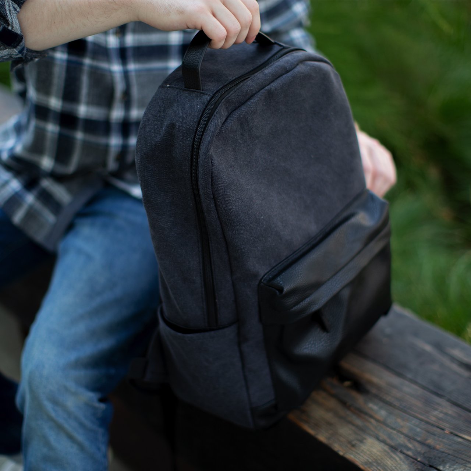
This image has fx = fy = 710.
- distance camera to the carry handle @ (199, 55): 27.7 in
- measured depth of the backpack @ (257, 229): 29.3 in
- farther one between the spot at pixel (192, 140) and the spot at pixel (127, 96): The spot at pixel (127, 96)
- the spot at pixel (57, 286) depth estimate: 35.9 in
- sensor-to-spot at pixel (35, 77) distance: 35.6 in
- the spot at pixel (127, 96) ↔ the backpack @ (257, 229) distance: 11.9 in
